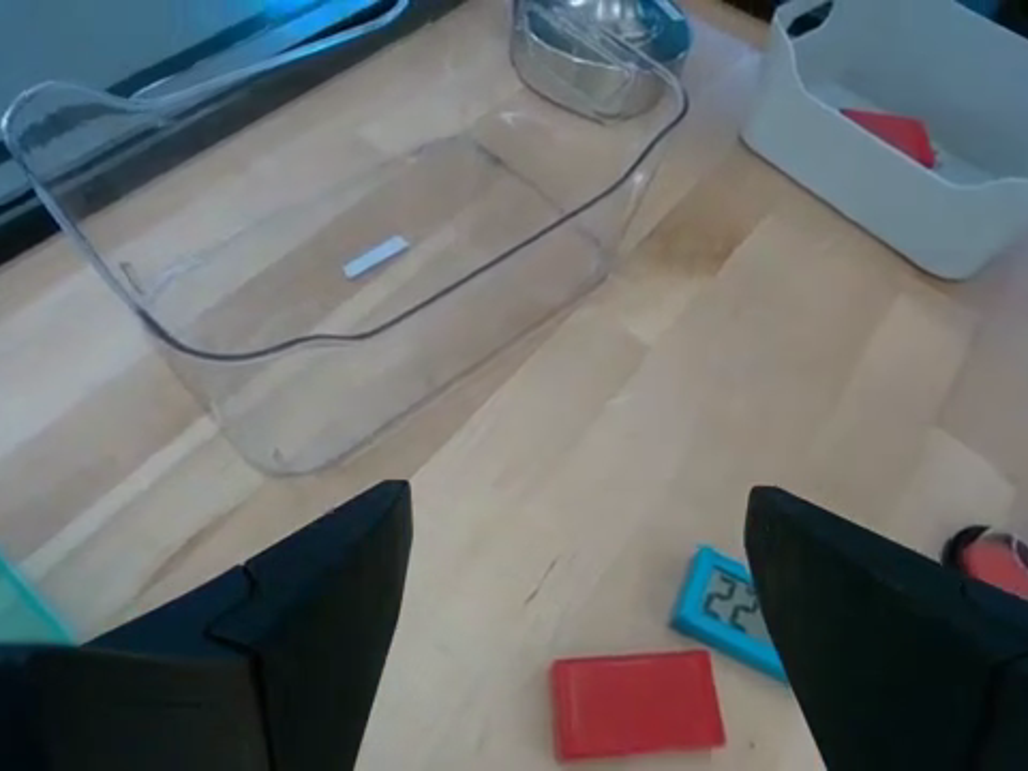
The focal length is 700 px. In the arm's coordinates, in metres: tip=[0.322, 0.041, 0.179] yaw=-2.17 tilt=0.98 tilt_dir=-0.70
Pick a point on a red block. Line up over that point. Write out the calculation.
Red block: at (635, 703)
Going straight down, the gripper lands at: (465, 728)
Offset right in the image ≈ 0.061 m
Offset up in the image ≈ 0.008 m
Image right, in the arm's axes = (cos(yaw), sin(yaw)) = (cos(-2.17), sin(-2.17)) = (-0.564, -0.826)
Image up, in the arm's axes = (-sin(yaw), cos(yaw)) = (0.826, -0.564)
Move = offset right · image right + offset up · image up = 0.061 · (-0.564, -0.826) + 0.008 · (0.826, -0.564) = (-0.028, -0.055) m
Target = tip + move = (0.322, 0.041) + (-0.028, -0.055) = (0.294, -0.014) m
Length of the move = √((-0.028)² + (-0.055)²) = 0.062 m
Lined up before the move (within 0.02 m)? 0.062 ≥ 0.02, so no
